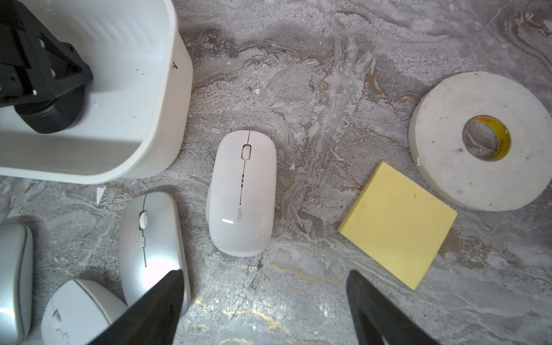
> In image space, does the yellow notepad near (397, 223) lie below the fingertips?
No.
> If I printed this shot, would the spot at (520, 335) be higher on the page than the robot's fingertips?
No.
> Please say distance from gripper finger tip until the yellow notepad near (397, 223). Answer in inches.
5.6 inches.
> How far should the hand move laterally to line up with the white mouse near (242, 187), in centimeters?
It's 2.1 centimeters to the left.
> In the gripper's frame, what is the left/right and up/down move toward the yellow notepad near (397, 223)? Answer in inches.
You'd move 4.7 inches to the right and 1.2 inches down.
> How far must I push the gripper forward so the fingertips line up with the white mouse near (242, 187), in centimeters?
Around 8.0 centimeters forward.
